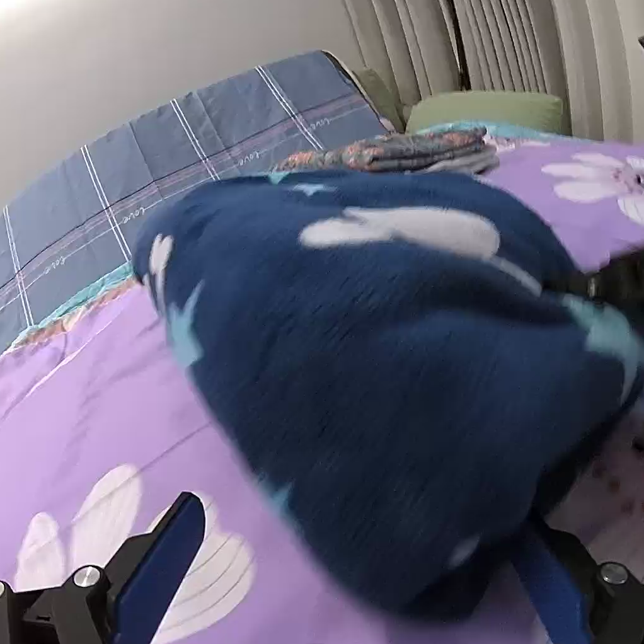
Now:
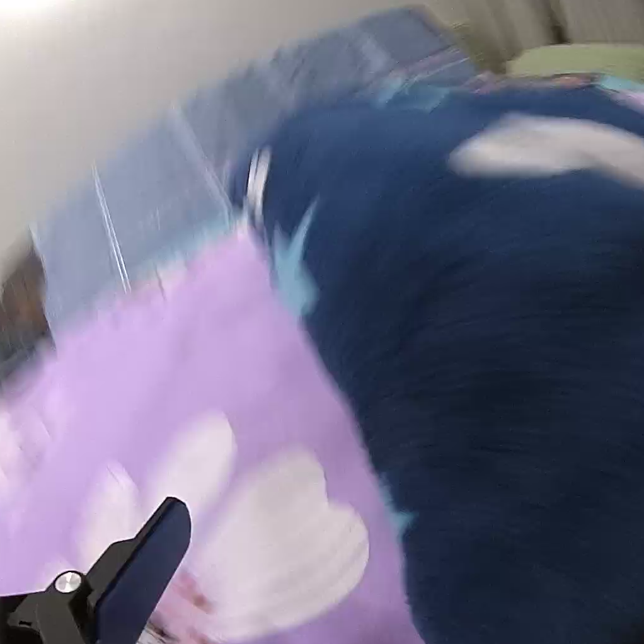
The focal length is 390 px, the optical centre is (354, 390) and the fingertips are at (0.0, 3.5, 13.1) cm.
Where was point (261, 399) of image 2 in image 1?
[163, 447]
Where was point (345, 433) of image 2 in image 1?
[233, 474]
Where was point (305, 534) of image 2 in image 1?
[206, 560]
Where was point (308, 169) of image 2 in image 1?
[198, 254]
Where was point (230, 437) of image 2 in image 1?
[139, 481]
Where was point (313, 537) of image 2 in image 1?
[212, 561]
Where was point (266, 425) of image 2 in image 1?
[168, 467]
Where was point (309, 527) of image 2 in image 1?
[208, 554]
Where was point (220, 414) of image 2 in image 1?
[129, 461]
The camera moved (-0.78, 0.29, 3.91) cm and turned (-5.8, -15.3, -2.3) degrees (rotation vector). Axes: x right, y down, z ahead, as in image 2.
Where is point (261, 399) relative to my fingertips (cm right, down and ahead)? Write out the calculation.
Same point in image 1: (163, 447)
Lens distortion: too large to triangulate
Depth: about 21.4 cm
Right of the camera = (x - centre x) * depth / focal length = (261 - 354) * 21.4 / 390 = -5.1 cm
Down from the camera = (y - centre y) * depth / focal length = (399 - 390) * 21.4 / 390 = 0.5 cm
Offset = (right, down, depth) - fingertips = (-5.1, 0.5, 21.4) - (0.0, 3.5, 13.1) = (-5.1, -3.0, 8.3) cm
Between the fingers? no
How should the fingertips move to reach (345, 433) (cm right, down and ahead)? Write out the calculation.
Same point in image 1: (233, 474)
Lens distortion: small
Without the rotation = (233, 474) rotated by (5.8, 15.3, 2.3) degrees = (340, 428)
Shift in x = 340 - 345 = -5 px, too small to triangulate
Depth: about 17.2 cm
Right of the camera = (x - centre x) * depth / focal length = (345 - 354) * 17.2 / 390 = -0.4 cm
Down from the camera = (y - centre y) * depth / focal length = (433 - 390) * 17.2 / 390 = 1.9 cm
Offset = (right, down, depth) - fingertips = (-0.4, 1.9, 17.2) - (0.0, 3.5, 13.1) = (-0.4, -1.6, 4.1) cm
Between the fingers? no
